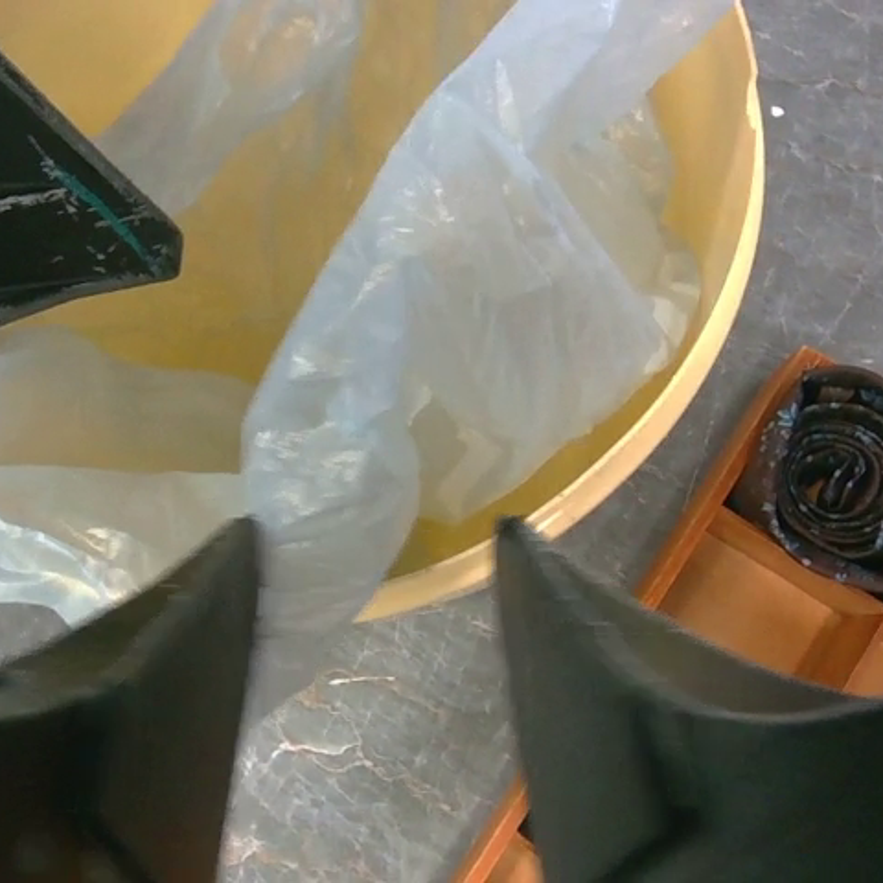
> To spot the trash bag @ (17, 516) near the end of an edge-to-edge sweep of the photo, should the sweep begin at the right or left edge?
right
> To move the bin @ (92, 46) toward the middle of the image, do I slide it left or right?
right
